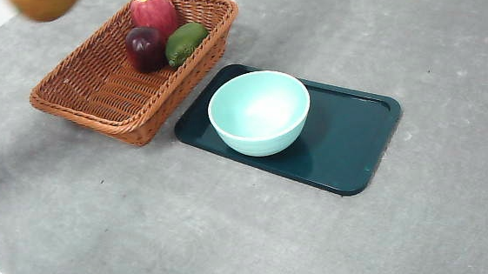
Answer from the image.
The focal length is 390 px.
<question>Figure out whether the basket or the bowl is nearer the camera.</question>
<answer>the bowl</answer>
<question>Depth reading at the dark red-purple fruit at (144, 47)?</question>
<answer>approximately 56.3 centimetres</answer>
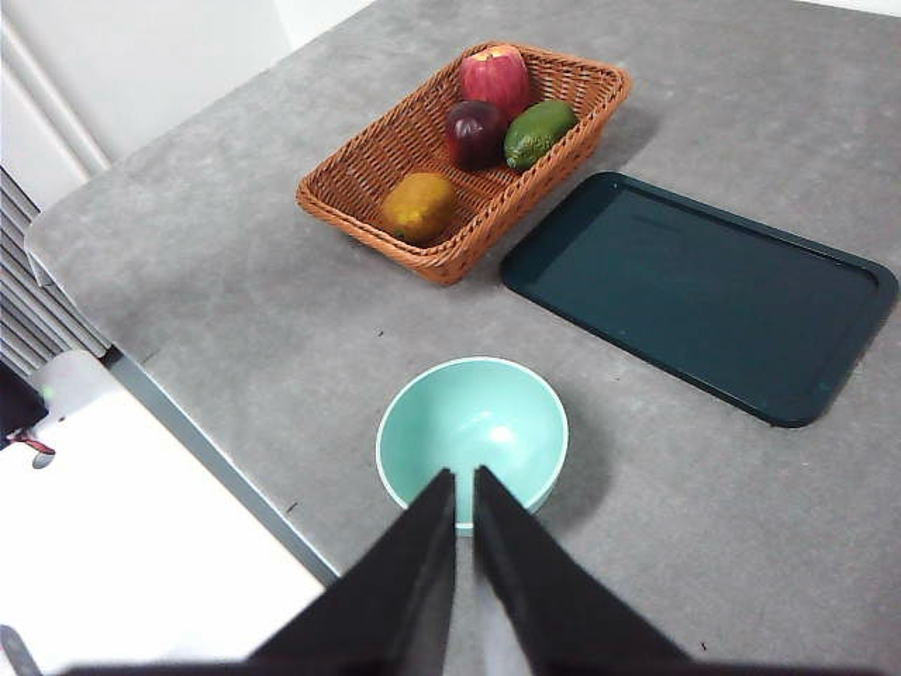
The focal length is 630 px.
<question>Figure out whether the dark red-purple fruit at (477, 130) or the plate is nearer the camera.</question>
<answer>the plate</answer>
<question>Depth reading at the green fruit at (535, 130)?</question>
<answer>approximately 56.8 centimetres</answer>
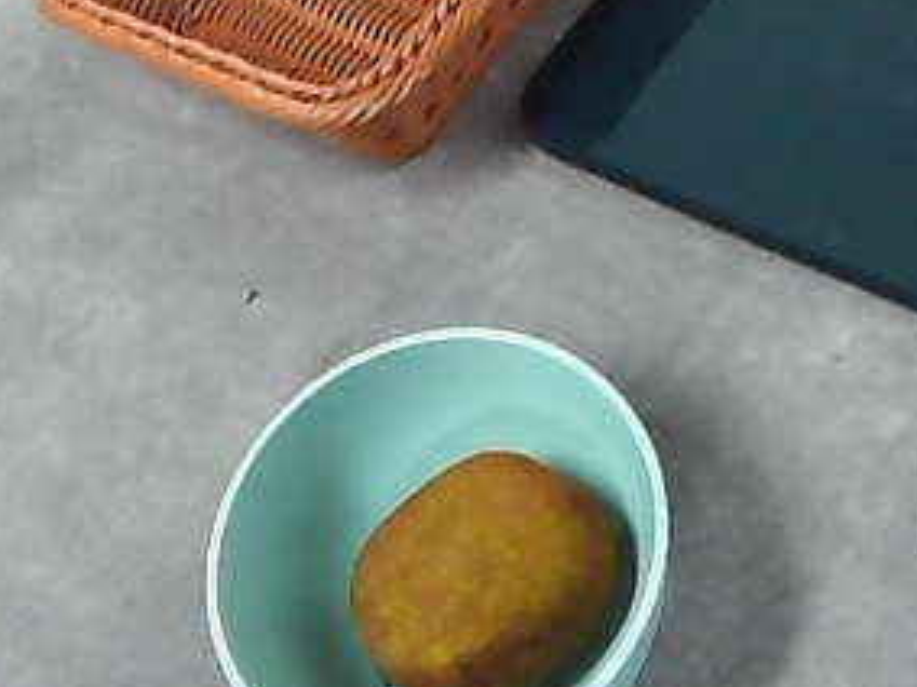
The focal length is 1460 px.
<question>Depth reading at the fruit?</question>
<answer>approximately 36.3 centimetres</answer>
